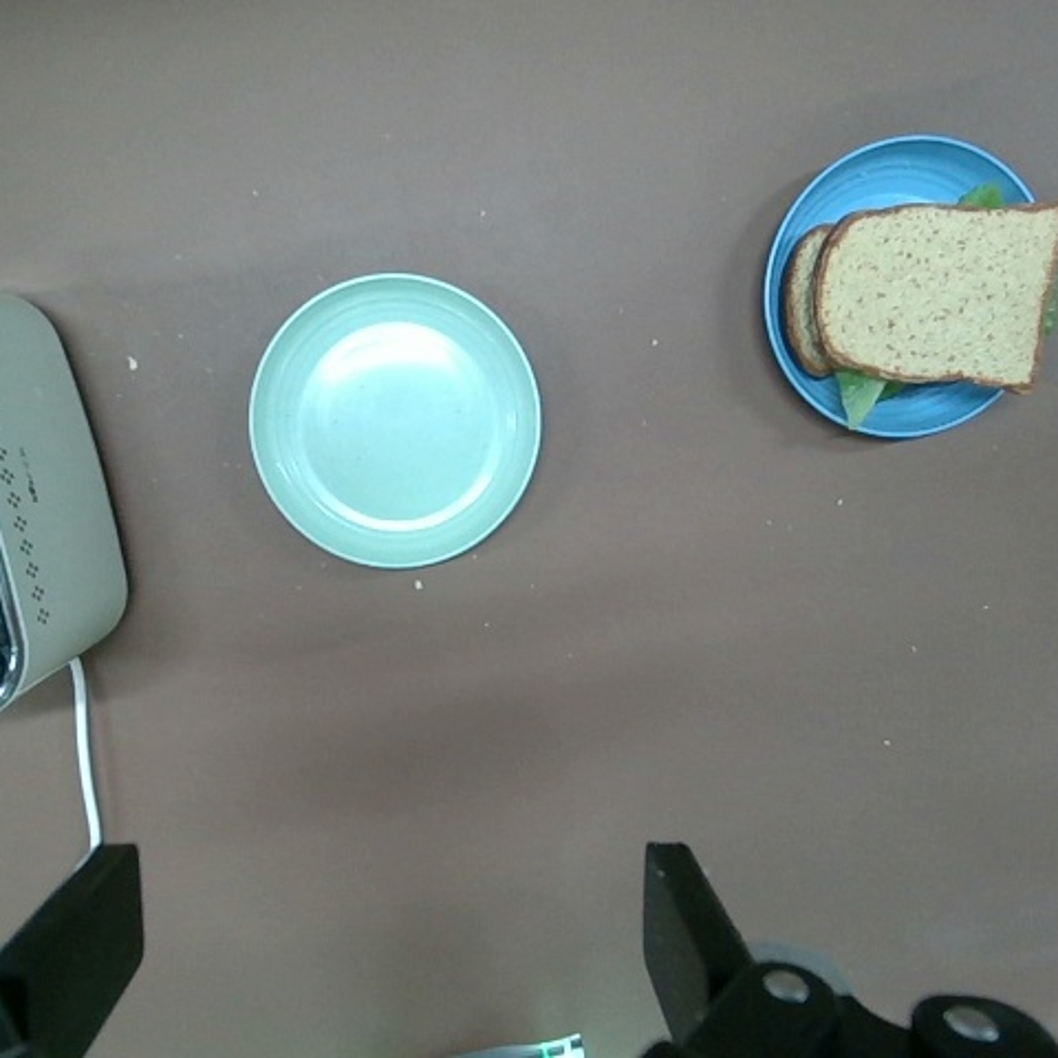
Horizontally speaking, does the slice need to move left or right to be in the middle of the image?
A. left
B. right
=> A
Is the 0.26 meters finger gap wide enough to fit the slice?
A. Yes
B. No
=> A
